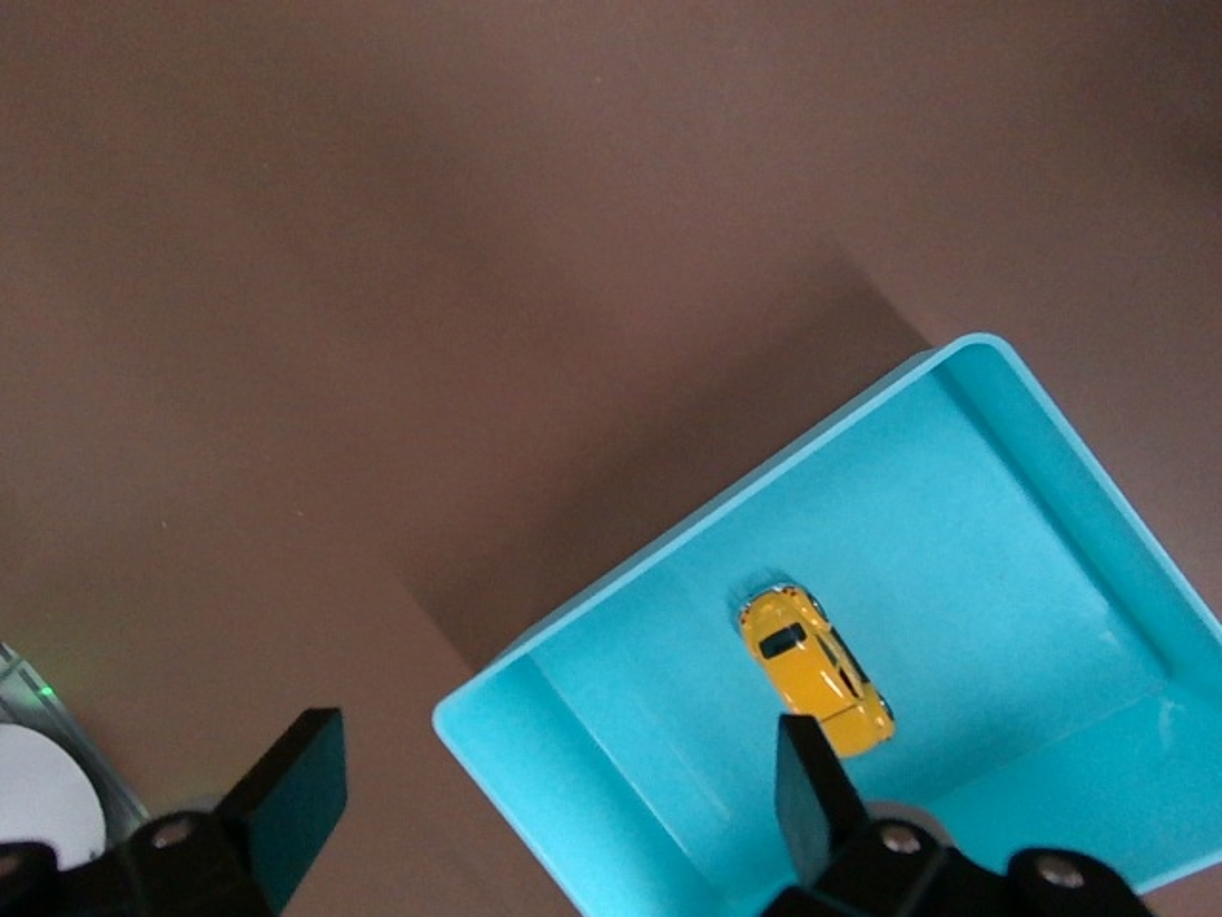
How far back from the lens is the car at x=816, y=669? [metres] 0.391 metres
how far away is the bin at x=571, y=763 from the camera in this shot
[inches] 17.2 inches
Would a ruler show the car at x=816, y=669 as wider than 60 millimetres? Nope
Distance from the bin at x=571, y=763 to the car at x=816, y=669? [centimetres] 15.6 centimetres
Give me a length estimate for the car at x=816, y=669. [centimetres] 10.3 centimetres
